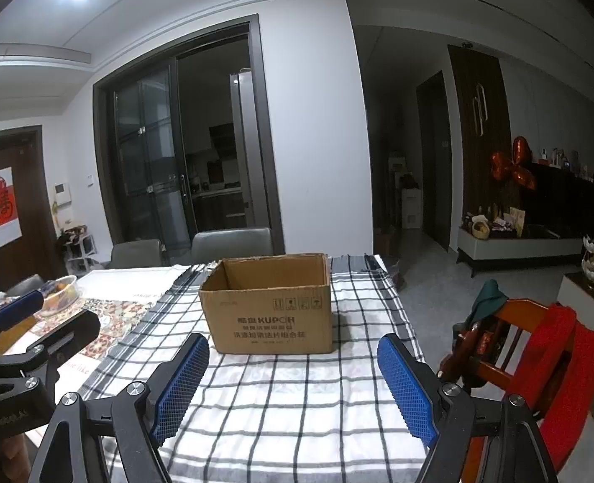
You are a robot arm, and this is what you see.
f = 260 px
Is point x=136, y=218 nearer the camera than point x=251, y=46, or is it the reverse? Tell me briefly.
Looks like point x=251, y=46.

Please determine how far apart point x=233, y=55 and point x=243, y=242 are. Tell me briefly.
About 2.55 m apart.

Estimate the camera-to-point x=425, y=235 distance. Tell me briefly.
Approximately 3.25 m.

